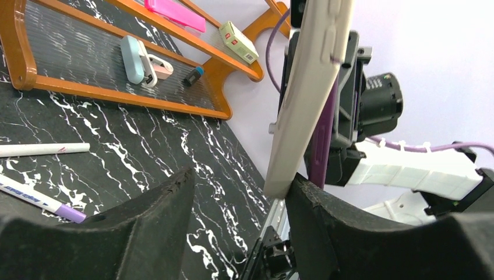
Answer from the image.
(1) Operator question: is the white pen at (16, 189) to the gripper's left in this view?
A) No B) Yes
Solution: B) Yes
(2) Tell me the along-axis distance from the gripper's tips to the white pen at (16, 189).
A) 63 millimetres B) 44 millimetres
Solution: B) 44 millimetres
